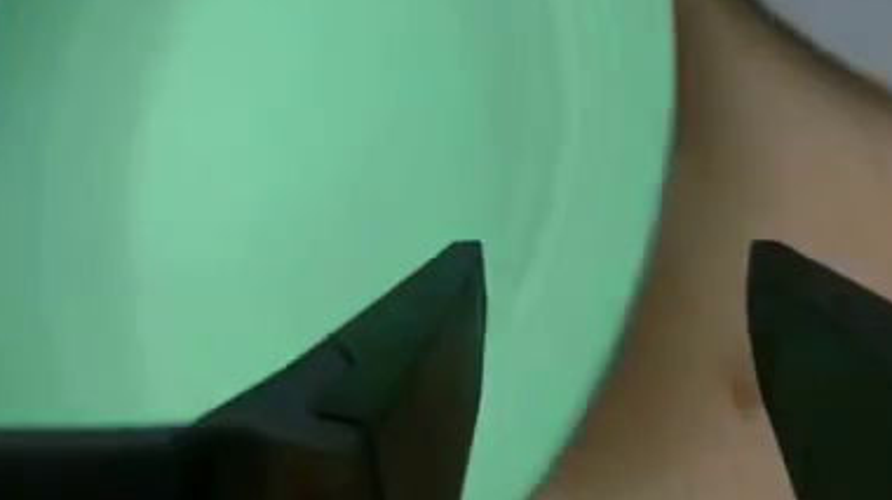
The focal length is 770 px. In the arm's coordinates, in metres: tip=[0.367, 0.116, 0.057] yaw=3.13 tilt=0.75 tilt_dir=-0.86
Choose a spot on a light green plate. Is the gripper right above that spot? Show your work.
Light green plate: pixel (322, 73)
Spot straight below the gripper: (747, 291)
Error right in the picture ~ -0.120 m
Error up in the picture ~ 0.063 m
Picture right, in the arm's axes = (cos(yaw), sin(yaw)) = (cos(3.13), sin(3.13)) = (-1.000, 0.012)
Picture up, in the arm's axes = (-sin(yaw), cos(yaw)) = (-0.012, -1.000)
Move = error right * picture right + error up * picture up = -0.120 * (-1.000, 0.012) + 0.063 * (-0.012, -1.000) = (0.119, -0.064) m
New position = tip + move = (0.367, 0.116) + (0.119, -0.064) = (0.486, 0.052) m
Distance to move = sqrt(0.119**2 + (-0.064)**2) = 0.135 m
Lined up (within 0.02 m)? 0.135 >= 0.02, so no
